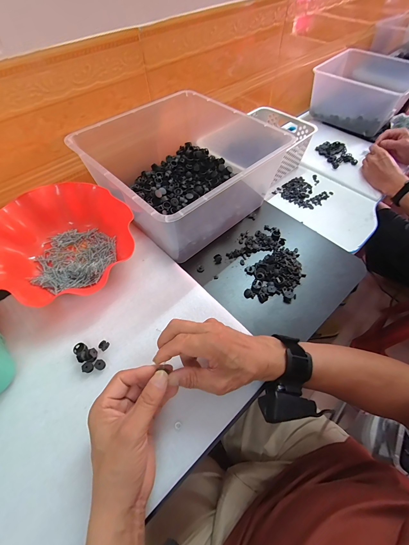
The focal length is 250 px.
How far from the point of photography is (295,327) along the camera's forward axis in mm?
394

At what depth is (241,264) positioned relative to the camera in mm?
455

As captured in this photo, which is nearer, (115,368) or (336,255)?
(115,368)

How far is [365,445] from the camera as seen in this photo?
69.5 cm

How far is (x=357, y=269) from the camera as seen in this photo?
0.443 m

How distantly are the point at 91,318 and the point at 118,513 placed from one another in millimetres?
247

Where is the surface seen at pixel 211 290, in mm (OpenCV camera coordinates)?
(11, 30, 414)

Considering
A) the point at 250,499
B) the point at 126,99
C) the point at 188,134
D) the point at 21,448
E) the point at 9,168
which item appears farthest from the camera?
the point at 188,134

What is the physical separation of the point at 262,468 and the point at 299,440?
76mm

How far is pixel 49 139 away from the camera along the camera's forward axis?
0.436 metres

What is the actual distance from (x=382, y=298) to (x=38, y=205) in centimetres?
152.7

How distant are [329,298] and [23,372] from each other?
0.475 m

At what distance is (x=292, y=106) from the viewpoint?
3.080 feet

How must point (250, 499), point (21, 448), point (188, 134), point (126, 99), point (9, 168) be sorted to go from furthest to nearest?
point (188, 134) → point (126, 99) → point (9, 168) → point (250, 499) → point (21, 448)

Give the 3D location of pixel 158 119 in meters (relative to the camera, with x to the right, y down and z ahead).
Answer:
(-0.105, -0.349, 0.569)

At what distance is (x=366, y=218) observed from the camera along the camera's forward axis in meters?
0.662

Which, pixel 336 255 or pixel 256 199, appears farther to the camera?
pixel 256 199

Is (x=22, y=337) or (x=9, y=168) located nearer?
(x=22, y=337)

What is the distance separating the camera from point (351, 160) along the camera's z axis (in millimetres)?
798

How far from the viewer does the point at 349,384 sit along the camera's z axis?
0.312m

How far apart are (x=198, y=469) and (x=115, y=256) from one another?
0.420 meters

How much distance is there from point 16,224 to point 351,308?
138.7 cm

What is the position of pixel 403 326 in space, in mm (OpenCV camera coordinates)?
(699, 190, 875)
